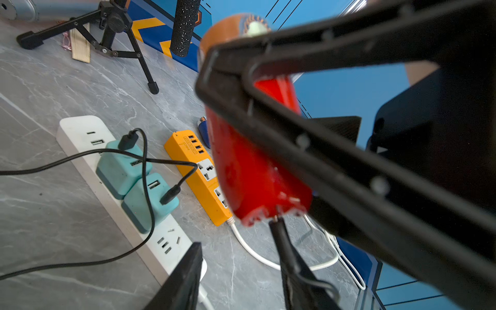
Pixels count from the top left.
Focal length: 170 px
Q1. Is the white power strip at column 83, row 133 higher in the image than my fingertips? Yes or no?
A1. Yes.

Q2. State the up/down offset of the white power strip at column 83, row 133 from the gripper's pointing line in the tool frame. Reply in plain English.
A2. Seen from the wrist camera, the white power strip at column 83, row 133 sits off the gripper axis vertically, at 18 mm up.

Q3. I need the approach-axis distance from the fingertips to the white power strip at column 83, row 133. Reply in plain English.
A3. The along-axis distance from the fingertips to the white power strip at column 83, row 133 works out to 119 mm.

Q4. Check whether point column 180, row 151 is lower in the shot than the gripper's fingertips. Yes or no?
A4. No.

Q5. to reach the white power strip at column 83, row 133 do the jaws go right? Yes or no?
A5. No.

